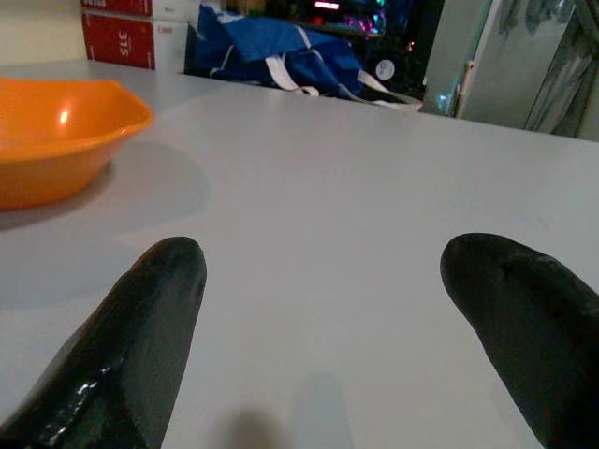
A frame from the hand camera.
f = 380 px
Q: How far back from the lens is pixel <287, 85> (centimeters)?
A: 78.1 cm
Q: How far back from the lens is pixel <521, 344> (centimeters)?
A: 7.6 cm
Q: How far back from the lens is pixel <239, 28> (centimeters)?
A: 78.5 cm
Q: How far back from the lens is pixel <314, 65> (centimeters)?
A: 82.0 cm
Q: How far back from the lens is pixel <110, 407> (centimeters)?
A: 5.6 cm
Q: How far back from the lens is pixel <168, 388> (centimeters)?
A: 7.4 cm
